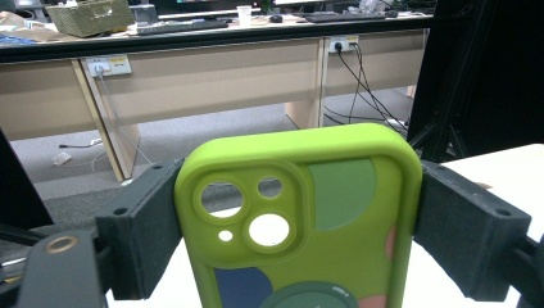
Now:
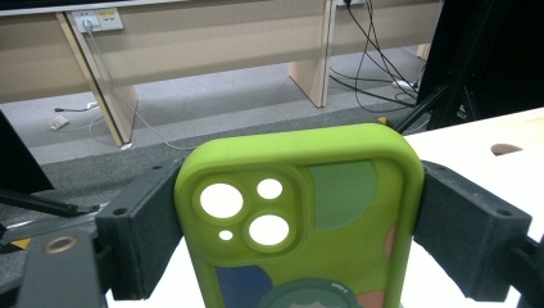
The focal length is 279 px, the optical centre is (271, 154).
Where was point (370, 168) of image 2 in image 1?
moved
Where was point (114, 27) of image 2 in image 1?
[123, 72]
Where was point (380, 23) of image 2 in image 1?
[369, 68]
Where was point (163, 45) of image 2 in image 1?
[168, 87]
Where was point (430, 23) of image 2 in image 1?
[416, 67]
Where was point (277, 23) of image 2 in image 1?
[274, 68]
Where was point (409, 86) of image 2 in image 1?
[399, 124]
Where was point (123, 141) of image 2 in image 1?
[124, 177]
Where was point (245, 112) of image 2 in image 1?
hidden
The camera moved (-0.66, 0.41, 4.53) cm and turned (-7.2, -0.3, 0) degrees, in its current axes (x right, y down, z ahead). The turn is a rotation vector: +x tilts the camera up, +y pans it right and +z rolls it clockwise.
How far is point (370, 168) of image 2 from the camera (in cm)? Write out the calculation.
Match in image 1: it moved, so can't triangulate
Depth ≈ 7.5 cm
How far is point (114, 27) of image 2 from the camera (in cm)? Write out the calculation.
Match in image 1: (123, 72)
Lens distortion: small
With the camera's turn undone = (123, 72) rotated by (7.2, 0.3, 0) degrees = (118, 33)
Parallax in y = 33 - 27 = 6 px, too small to triangulate
Depth ≈ 121.6 cm
